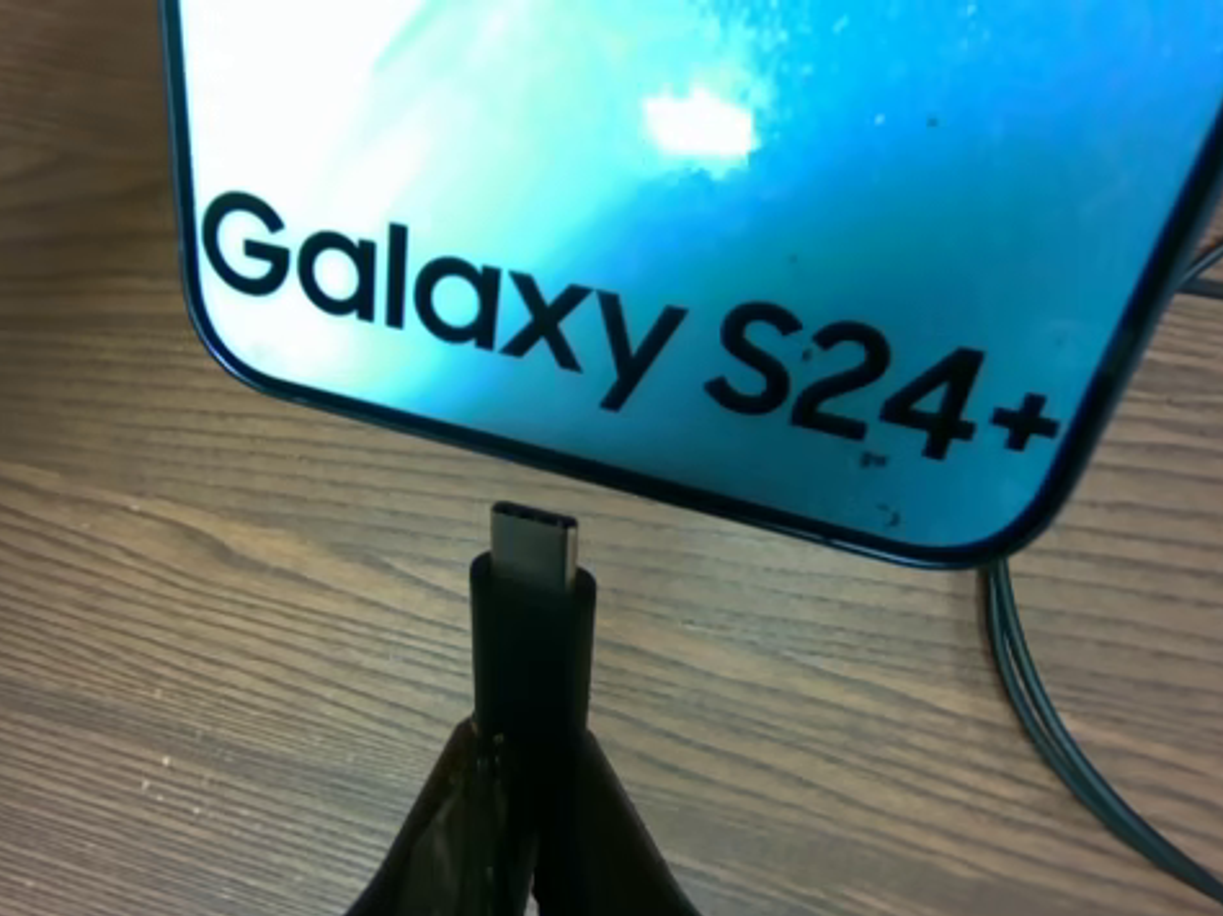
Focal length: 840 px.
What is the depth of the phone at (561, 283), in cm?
6.2
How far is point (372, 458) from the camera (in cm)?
29.2
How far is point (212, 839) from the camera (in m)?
0.280
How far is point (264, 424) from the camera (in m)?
0.297
